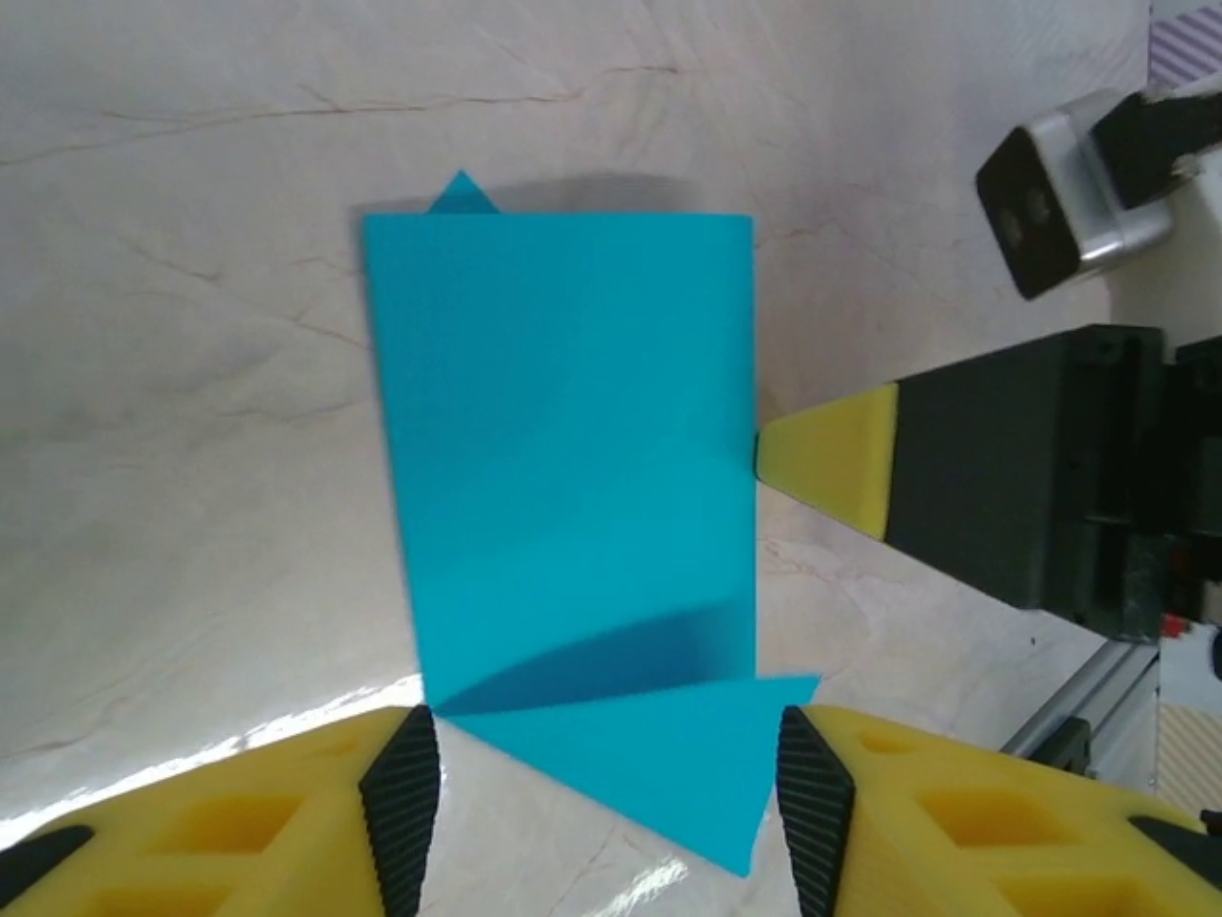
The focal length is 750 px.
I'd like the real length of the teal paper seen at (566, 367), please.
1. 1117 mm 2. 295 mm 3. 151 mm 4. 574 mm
3. 151 mm
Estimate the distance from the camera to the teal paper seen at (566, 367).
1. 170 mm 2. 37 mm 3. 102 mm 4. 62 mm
1. 170 mm
